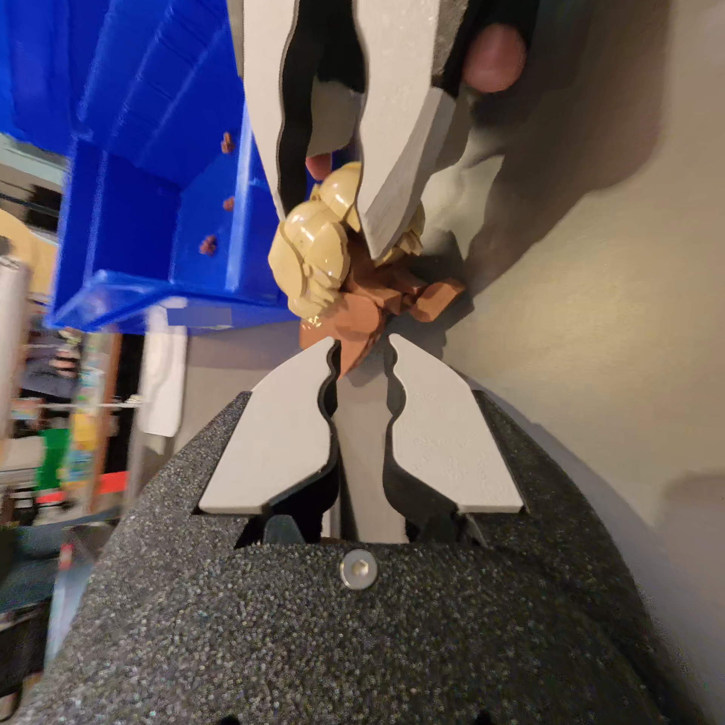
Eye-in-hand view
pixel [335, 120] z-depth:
15 cm
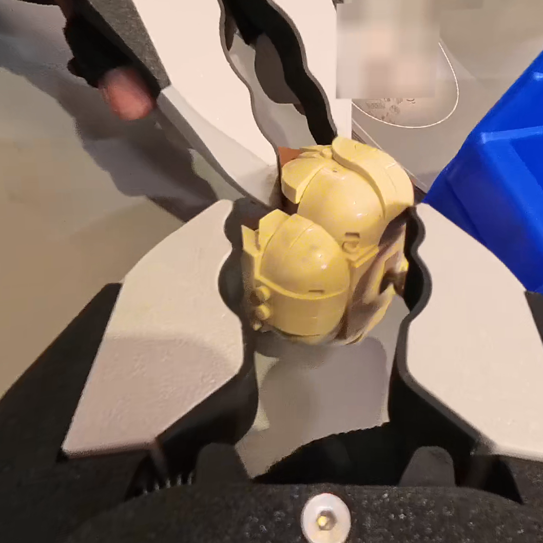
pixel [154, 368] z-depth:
8 cm
